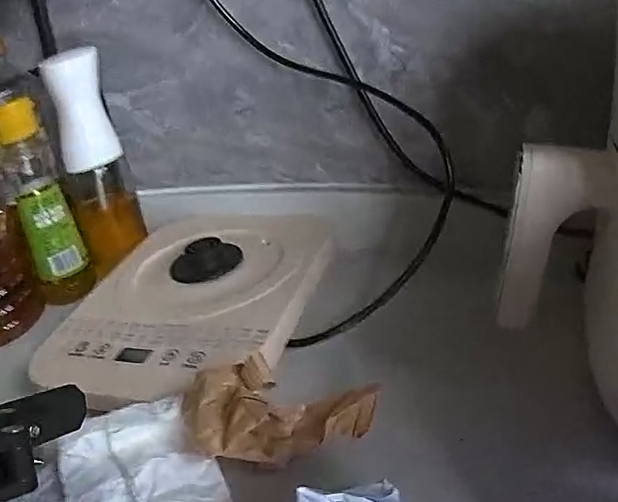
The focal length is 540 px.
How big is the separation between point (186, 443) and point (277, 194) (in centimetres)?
26.6

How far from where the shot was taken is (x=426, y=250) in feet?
1.14

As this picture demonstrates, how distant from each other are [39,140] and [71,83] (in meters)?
0.05

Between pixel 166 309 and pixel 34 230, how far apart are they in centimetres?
15.6

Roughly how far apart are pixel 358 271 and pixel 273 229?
7.9 cm

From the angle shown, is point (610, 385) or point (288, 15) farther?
point (288, 15)

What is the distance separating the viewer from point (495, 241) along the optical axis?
1.354ft

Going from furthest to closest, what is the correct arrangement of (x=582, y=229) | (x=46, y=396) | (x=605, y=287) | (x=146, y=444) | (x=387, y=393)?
(x=582, y=229)
(x=387, y=393)
(x=605, y=287)
(x=146, y=444)
(x=46, y=396)

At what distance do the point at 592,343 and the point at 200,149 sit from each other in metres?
0.35

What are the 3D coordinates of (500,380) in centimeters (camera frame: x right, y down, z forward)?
(11.3, 7.3, 29.6)

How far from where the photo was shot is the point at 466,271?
1.324 ft

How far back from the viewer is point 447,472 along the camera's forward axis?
244 mm

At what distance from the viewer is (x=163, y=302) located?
370 mm

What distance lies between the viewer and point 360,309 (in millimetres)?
376

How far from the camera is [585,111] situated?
14.17 inches

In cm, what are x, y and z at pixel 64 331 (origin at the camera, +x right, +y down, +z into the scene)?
(-17.5, 5.0, 35.6)

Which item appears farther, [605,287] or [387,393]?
[387,393]

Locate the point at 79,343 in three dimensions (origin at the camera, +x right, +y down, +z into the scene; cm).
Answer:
(-15.6, 5.7, 33.9)

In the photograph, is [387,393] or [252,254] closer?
[387,393]

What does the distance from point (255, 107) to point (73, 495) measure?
0.33m

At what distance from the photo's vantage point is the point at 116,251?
1.512 feet

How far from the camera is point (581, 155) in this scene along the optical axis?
254mm

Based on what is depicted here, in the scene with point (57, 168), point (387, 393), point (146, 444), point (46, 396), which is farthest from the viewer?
point (57, 168)
